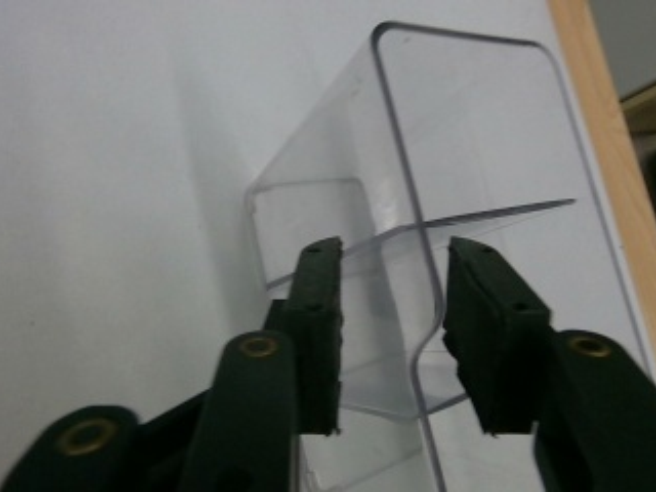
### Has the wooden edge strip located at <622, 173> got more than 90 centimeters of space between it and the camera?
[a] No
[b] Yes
[a]

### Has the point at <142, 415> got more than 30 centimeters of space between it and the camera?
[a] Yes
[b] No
[b]

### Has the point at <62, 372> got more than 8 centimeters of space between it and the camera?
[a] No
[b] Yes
[b]

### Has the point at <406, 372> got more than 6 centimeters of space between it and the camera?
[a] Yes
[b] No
[a]

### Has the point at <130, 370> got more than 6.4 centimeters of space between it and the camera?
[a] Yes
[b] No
[a]

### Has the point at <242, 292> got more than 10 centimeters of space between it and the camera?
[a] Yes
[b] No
[a]

